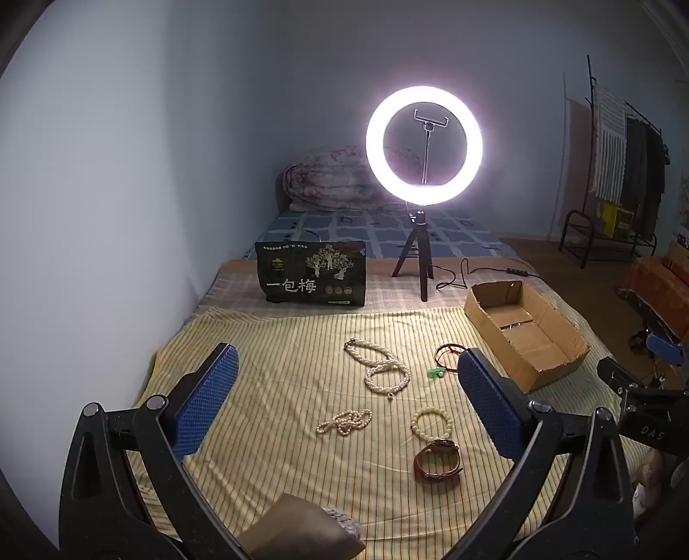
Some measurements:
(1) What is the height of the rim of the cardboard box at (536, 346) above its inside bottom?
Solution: About 57 mm.
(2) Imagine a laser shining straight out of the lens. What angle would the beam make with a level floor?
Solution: About 31°.
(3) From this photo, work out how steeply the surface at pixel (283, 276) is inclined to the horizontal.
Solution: About 78°.
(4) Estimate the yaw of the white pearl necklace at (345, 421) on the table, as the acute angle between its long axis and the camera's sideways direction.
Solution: About 25°.
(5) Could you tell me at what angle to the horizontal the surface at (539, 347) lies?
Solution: About 5°.
